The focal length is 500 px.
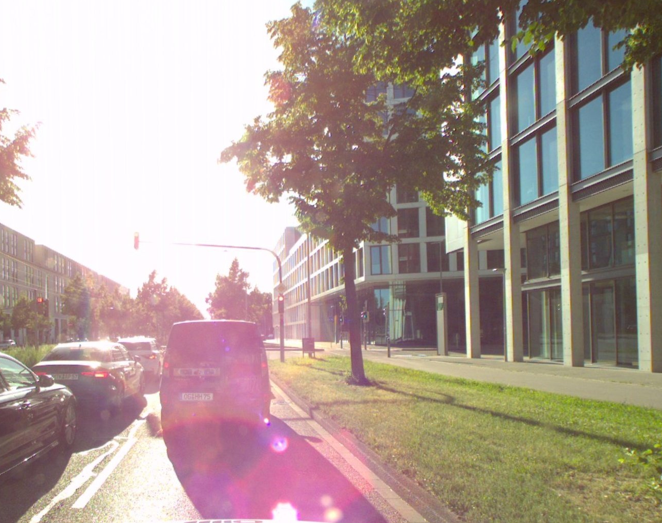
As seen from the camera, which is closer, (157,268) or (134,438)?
(134,438)

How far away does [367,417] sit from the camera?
8157 millimetres

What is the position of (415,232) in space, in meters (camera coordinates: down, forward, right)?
(-2.54, 52.39, 7.49)

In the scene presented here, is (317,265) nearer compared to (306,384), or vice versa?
(306,384)

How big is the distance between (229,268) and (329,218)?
56.1 m

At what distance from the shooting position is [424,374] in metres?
19.4

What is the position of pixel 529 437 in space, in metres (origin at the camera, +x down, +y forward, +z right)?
(2.33, 7.11, 2.52)

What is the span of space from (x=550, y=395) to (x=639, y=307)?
866cm

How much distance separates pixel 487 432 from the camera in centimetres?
732

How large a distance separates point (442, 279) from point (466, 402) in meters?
43.7

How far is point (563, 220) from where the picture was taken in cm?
2402

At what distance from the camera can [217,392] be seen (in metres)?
7.14

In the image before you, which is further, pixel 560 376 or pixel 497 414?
pixel 560 376

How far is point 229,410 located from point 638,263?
17.5m

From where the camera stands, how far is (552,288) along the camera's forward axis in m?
27.9

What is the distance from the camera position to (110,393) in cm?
828

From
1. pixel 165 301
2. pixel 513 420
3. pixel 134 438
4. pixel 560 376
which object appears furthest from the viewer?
pixel 165 301

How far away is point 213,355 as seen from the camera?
23.9 ft

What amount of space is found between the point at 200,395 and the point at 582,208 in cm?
2078

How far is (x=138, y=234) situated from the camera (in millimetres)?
22283

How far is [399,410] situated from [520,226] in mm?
20840

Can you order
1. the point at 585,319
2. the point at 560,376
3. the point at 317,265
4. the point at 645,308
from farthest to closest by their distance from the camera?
the point at 317,265 → the point at 585,319 → the point at 645,308 → the point at 560,376

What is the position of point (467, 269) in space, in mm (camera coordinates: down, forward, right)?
(638, 31833, 7438)
